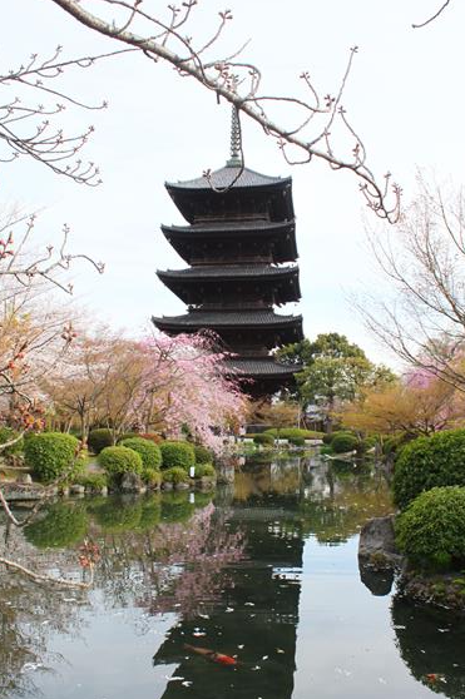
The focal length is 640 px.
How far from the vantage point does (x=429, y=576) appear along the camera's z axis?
6884mm

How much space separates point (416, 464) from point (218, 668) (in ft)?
13.5

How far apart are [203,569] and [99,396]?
12.8 meters

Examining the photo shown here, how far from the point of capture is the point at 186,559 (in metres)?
8.40

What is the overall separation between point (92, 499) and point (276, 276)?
14.8 metres

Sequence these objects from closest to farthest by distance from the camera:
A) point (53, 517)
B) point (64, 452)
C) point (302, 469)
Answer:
point (53, 517) → point (64, 452) → point (302, 469)

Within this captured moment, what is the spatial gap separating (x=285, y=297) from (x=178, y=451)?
46.0 feet

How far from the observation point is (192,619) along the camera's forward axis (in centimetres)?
583

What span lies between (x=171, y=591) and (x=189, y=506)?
24.4 ft

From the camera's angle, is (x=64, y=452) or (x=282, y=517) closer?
(x=282, y=517)

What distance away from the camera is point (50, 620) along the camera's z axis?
5742 millimetres

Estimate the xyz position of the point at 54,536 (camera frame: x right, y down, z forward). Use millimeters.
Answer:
(-2765, 2911, 9902)

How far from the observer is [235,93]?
2185mm

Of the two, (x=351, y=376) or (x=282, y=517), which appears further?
(x=351, y=376)

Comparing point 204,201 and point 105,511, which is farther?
point 204,201

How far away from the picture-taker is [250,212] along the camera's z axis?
28936 mm

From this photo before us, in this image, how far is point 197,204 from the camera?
95.5 ft

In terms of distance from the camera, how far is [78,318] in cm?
1918

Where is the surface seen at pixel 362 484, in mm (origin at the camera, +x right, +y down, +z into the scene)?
(4167, 4306, 20251)

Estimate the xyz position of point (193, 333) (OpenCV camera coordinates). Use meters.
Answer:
(-1.65, -0.67, 27.06)

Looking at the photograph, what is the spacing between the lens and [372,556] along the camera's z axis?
27.3 ft

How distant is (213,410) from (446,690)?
19185 millimetres

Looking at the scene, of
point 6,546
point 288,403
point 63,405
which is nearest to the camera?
point 6,546
